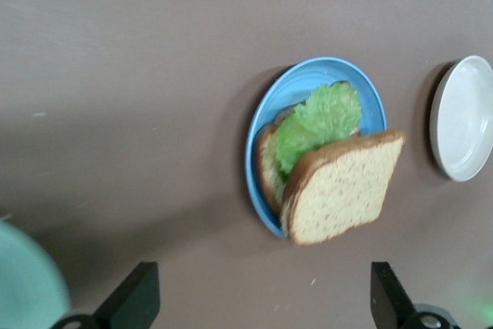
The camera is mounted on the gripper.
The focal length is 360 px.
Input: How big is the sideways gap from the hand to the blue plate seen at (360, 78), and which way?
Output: 9.1 cm right
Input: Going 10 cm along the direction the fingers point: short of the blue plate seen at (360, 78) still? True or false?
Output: True
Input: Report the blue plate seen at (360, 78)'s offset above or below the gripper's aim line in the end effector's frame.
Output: 10.2 cm up
